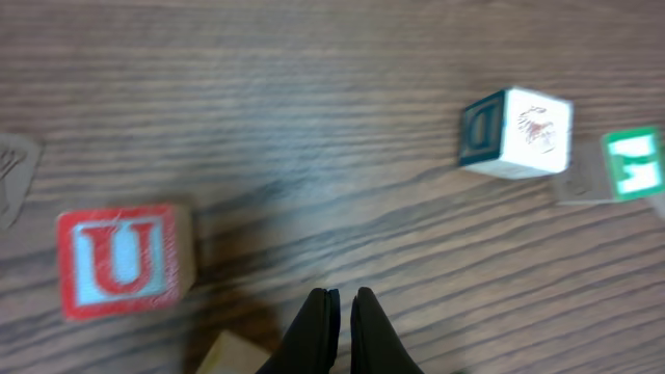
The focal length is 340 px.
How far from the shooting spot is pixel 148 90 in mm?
128

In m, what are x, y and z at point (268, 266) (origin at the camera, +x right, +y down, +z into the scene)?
(-0.026, 0.031, 0.133)

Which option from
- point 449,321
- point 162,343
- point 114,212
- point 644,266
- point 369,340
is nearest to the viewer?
point 369,340

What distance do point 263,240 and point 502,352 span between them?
0.398ft

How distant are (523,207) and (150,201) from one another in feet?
0.542

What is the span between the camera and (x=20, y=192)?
0.112 m

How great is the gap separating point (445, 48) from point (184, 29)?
0.116m

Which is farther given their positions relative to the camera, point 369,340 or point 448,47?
point 448,47

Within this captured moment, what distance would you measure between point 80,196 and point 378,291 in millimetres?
119

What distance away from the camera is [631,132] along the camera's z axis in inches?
5.67

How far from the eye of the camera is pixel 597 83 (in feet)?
0.597

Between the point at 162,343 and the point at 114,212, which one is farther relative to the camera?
the point at 162,343

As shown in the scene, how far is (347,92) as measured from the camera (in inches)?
5.79

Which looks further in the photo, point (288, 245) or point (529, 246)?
point (529, 246)

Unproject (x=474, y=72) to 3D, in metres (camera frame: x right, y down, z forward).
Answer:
(0.068, -0.056, 0.164)

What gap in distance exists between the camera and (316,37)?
146mm

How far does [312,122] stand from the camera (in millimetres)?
142

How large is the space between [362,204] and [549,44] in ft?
0.442

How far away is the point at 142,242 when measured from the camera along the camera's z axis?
0.096 m

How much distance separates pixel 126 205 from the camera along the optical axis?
12.3 centimetres

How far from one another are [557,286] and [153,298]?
17.7 cm

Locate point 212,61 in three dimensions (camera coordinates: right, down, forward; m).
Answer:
(-0.049, -0.051, 0.135)

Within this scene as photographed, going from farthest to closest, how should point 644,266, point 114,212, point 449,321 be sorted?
point 644,266 → point 449,321 → point 114,212
